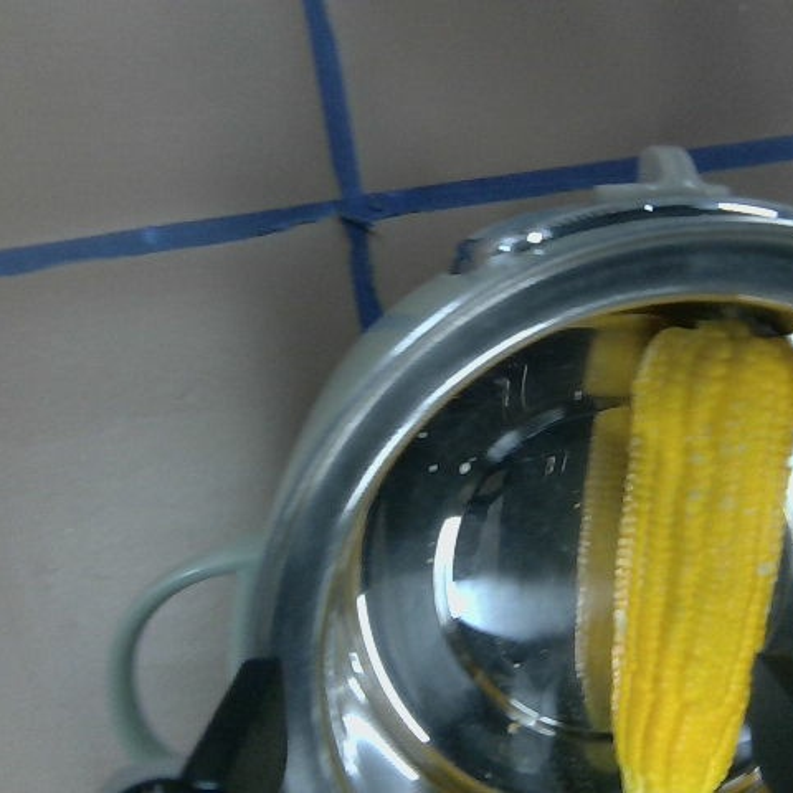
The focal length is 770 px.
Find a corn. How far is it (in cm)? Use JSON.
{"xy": [717, 389], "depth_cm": 21.4}
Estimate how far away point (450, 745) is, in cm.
26.4
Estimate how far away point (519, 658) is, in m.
0.280
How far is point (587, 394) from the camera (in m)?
0.256
